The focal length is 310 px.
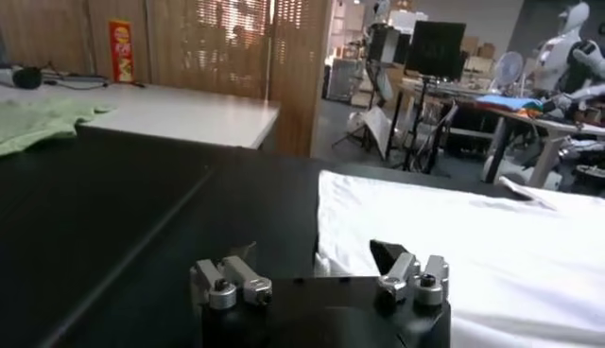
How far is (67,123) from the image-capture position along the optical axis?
23.37 inches

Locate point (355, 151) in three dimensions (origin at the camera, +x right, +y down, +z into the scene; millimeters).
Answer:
(592, -259, 3482)

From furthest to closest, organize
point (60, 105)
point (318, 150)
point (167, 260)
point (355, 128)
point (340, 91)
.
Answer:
point (340, 91) > point (355, 128) > point (318, 150) > point (60, 105) > point (167, 260)

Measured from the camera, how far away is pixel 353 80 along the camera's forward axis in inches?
237.26

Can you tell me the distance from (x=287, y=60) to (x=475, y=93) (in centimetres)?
230.7

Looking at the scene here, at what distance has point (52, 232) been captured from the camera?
320mm

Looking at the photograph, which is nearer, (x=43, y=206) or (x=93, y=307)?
(x=93, y=307)

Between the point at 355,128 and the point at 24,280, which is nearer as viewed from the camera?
the point at 24,280

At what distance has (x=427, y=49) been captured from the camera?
6.876 ft

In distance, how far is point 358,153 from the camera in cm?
341.8

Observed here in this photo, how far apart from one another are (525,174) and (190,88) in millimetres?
2596

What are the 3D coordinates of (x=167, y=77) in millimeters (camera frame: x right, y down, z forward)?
(-563, -407, 1285)

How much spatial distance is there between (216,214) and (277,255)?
0.352ft

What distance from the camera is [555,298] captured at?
12.38 inches

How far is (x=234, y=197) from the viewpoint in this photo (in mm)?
431

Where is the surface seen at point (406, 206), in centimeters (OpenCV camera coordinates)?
(15.6, 4.7, 46.5)

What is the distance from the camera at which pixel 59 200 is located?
1.227 ft

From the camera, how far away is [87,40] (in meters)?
1.245

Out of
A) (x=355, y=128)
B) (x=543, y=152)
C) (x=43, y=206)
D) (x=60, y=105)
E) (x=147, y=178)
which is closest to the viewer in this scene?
(x=43, y=206)

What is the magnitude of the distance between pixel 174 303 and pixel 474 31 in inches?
294.64

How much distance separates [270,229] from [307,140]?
28.69 inches

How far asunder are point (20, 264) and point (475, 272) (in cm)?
44.5
